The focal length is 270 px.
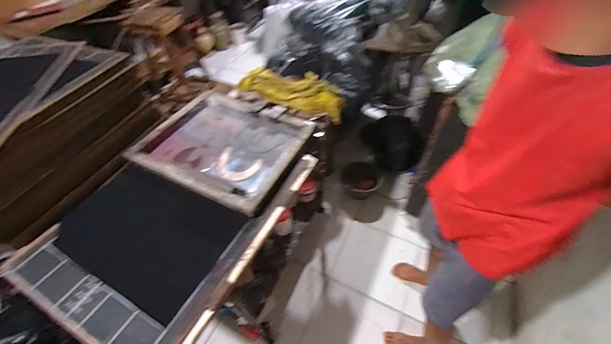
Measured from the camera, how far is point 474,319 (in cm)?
125.6

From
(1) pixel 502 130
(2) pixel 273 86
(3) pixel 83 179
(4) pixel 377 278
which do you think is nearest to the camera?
(1) pixel 502 130

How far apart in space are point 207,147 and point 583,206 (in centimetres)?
111.3

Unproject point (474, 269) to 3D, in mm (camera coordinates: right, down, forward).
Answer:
(484, 277, 781)

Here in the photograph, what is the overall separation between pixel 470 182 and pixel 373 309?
0.970 m

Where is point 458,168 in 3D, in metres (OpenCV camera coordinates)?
(0.419, -0.009, 0.746)

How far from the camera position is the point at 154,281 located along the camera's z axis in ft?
2.622

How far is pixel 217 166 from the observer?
41.12 inches

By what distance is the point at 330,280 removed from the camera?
1473 mm

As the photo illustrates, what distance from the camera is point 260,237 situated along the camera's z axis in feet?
2.820

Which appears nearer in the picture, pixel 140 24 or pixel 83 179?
pixel 83 179

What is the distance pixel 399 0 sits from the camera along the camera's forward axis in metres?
1.783

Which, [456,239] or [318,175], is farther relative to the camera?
[318,175]

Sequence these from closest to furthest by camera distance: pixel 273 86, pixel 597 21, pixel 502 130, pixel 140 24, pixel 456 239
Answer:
pixel 597 21, pixel 502 130, pixel 456 239, pixel 273 86, pixel 140 24

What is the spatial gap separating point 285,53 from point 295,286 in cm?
137.9

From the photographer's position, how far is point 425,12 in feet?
5.041

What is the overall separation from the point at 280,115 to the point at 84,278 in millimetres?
846

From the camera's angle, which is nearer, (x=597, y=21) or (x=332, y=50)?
(x=597, y=21)

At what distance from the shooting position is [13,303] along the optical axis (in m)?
1.153

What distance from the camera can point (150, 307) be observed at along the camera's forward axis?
791mm

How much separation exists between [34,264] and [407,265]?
151.9cm

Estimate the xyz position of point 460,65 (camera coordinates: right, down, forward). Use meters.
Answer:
(0.633, -0.432, 1.116)

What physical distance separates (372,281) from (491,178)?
1001 millimetres
